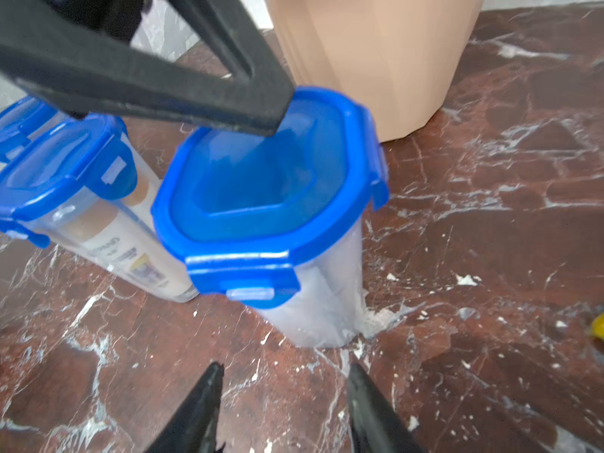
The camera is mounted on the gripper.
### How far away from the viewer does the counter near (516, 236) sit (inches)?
8.2 inches.

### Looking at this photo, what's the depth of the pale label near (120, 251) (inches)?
6.9 inches.

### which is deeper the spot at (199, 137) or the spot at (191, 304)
The spot at (191, 304).

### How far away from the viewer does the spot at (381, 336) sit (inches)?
7.4 inches.

